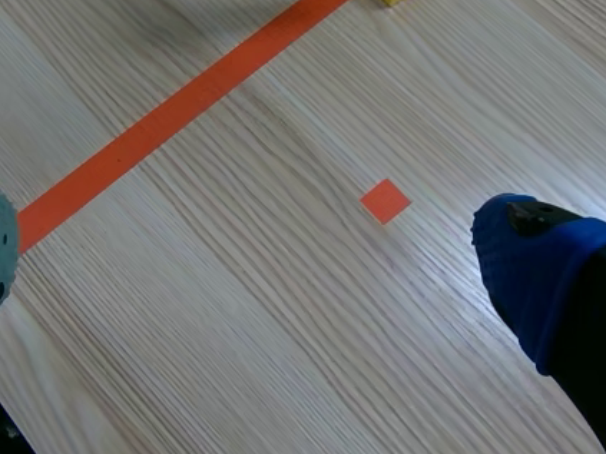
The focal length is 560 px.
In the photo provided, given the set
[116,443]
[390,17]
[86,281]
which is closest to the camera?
[116,443]

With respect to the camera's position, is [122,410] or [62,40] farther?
[62,40]

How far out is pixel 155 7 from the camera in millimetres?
331

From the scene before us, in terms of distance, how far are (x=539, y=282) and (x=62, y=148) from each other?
27.7 centimetres

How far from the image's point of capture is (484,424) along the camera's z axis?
0.886 ft

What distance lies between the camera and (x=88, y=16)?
0.328m

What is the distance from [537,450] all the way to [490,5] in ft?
0.819

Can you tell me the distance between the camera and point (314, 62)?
0.322 m

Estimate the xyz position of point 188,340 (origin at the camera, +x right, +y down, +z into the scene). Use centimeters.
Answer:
(-5.6, 5.6, 27.9)

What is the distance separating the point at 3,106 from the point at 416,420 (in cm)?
27.8

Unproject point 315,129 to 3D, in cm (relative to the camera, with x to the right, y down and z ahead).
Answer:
(0.7, -5.4, 31.0)

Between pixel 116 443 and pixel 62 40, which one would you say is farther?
pixel 62 40

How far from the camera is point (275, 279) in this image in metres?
0.287

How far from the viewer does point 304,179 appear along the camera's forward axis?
0.992ft

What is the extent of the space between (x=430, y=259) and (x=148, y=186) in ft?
0.505

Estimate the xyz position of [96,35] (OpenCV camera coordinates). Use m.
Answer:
(-0.123, -0.114, 0.325)

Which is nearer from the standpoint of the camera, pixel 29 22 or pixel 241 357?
pixel 241 357

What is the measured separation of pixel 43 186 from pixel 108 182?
3.5cm

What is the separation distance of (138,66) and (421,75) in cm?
16.4

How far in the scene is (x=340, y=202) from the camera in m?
0.299

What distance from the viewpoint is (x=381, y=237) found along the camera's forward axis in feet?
0.965

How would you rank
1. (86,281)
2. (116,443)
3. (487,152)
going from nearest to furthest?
(116,443), (86,281), (487,152)

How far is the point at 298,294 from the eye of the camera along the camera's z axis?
28.5cm
